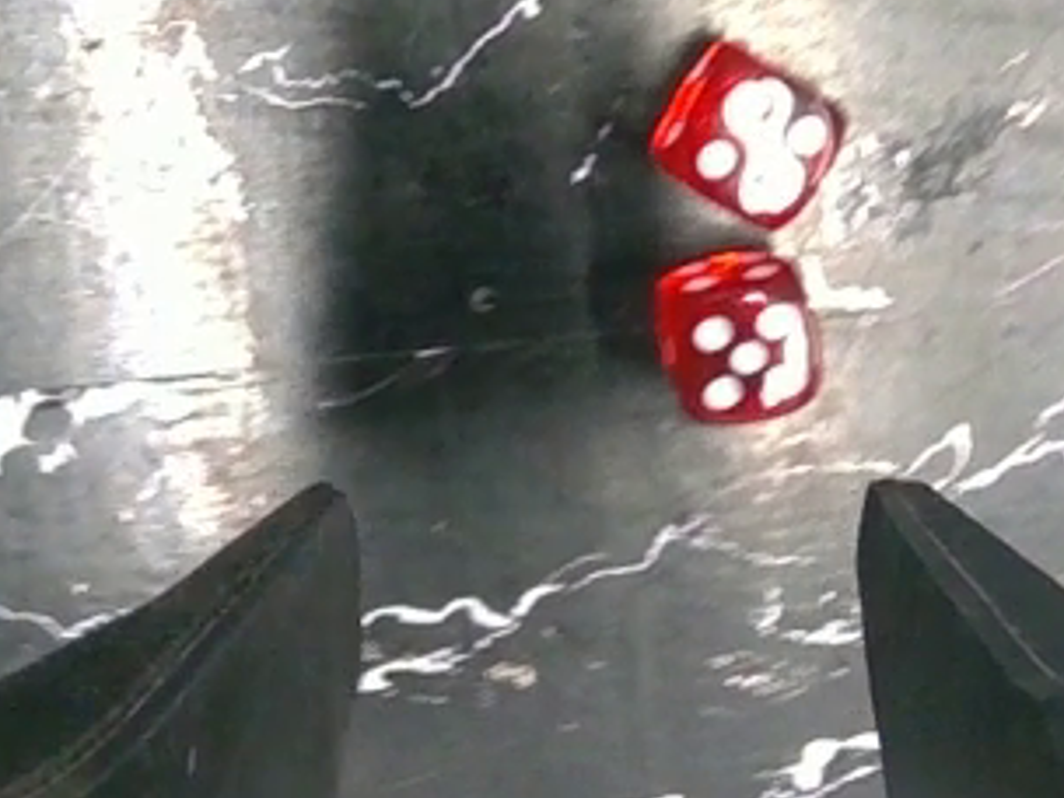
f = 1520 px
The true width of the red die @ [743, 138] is 2 cm.
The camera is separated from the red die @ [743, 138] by 18 cm.
